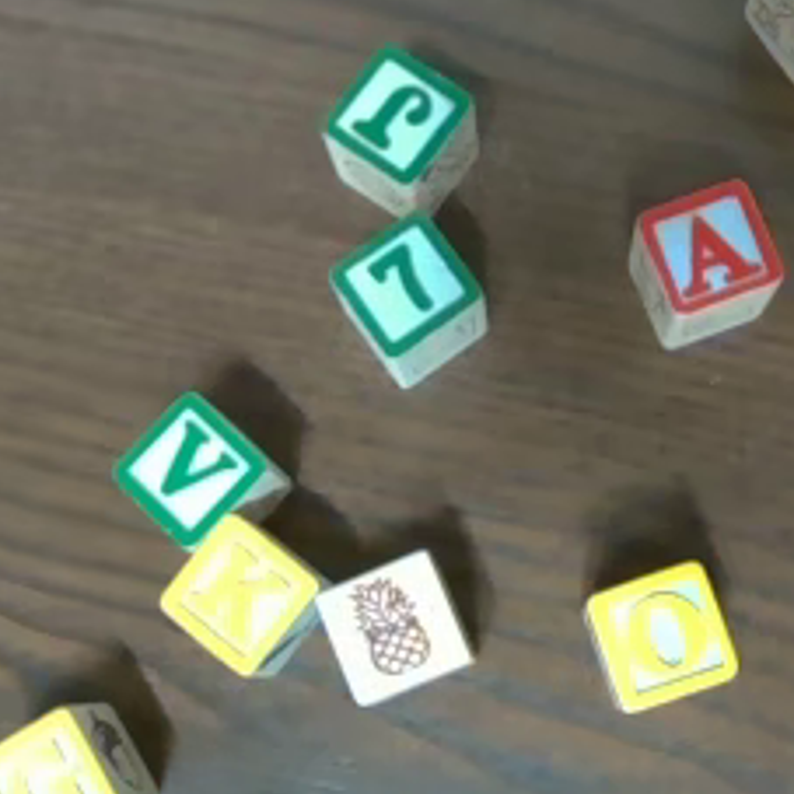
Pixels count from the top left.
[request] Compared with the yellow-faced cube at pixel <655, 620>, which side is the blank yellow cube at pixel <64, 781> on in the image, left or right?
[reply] left
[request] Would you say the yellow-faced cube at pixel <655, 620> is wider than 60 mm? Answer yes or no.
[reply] no
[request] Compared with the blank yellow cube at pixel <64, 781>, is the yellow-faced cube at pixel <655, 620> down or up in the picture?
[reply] up
